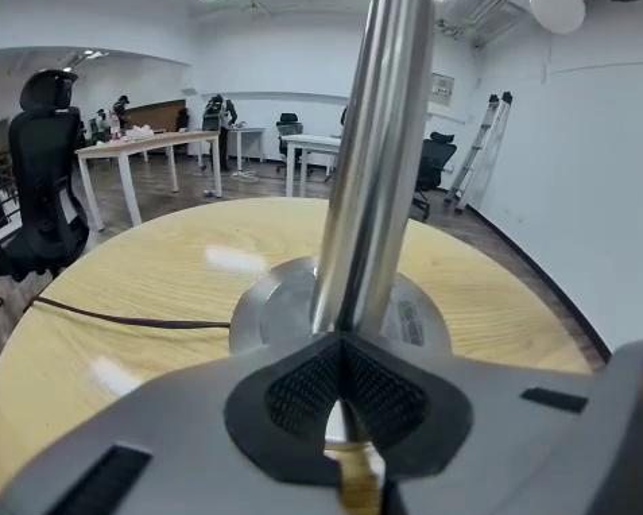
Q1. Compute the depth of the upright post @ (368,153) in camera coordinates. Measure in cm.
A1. 7.6 cm.

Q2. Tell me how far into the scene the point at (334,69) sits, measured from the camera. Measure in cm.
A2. 269.5 cm.

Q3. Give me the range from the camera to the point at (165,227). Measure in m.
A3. 0.267 m.

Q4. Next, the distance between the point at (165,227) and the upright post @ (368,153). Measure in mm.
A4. 319 mm.

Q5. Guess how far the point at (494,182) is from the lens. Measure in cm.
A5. 220.8 cm.

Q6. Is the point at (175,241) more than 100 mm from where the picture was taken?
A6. Yes.

